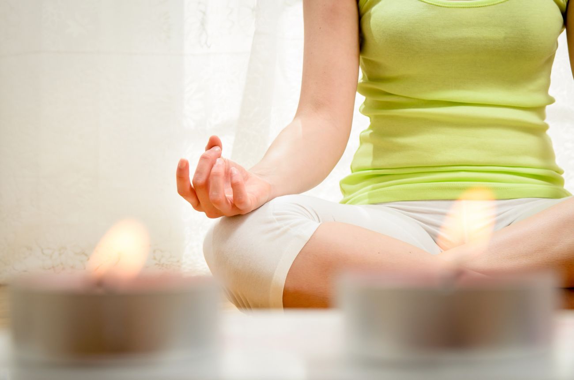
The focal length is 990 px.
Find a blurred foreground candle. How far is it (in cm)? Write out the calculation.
Location: (446, 317)
Edge pixels: (344, 317), (553, 317)
Size in pixels = 553 - 344 = 209 px
True size ≈ 3.8 cm
Depth = focal length · true size / size in pixels = 990 · 3.8 / 209 = 18.0 cm
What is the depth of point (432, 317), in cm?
18.0
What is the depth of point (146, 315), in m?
0.181
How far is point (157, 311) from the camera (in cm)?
18.1
